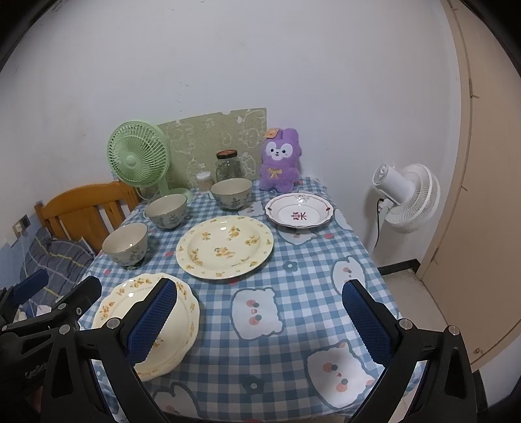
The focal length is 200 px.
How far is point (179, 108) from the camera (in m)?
0.597
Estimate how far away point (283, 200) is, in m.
0.567
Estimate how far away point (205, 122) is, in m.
0.638
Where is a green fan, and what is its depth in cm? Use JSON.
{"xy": [136, 149], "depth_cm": 45.2}
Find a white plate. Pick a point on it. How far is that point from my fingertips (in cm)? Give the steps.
Where the fingertips would meet: at (260, 278), depth ≈ 12.9 cm
White plate: at (293, 209), depth ≈ 55.3 cm
Forward = object depth - fingertip depth = 55.3 - 12.9 = 42.4 cm
Right of the fingertips ≈ 9.6 cm
Down from the fingertips ≈ -7.5 cm
Total distance = sqrt(forward^2 + right^2 + down^2) = sqrt(42.4^2 + 9.6^2 + (-7.5)^2) = 44.1 cm
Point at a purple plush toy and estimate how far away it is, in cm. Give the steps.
Location: (281, 152)
Opposite edges: (262, 159), (297, 161)
Size in the image = sqrt((297 - 262)^2 + (161 - 159)^2) = 35 px
True size ≈ 11.6 cm
Depth = focal length * true size / size in the image = 200 * 11.6 / 35 = 66.3 cm
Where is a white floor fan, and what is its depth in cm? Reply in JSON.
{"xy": [411, 188], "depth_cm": 57.8}
